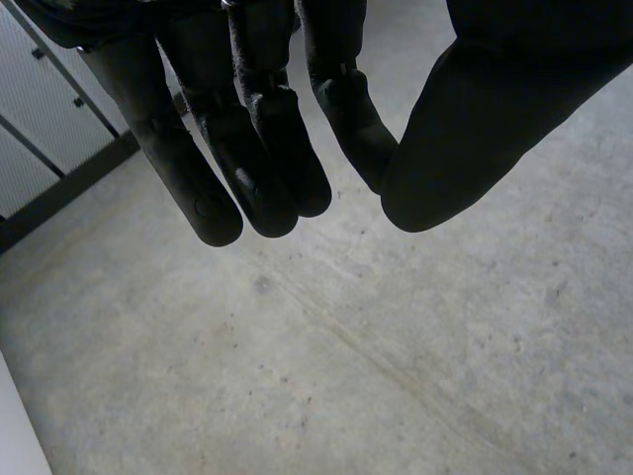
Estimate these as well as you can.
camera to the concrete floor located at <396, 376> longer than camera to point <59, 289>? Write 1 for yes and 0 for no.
0
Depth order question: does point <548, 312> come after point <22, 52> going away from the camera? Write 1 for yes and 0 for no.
0
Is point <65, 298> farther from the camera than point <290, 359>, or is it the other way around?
point <65, 298>
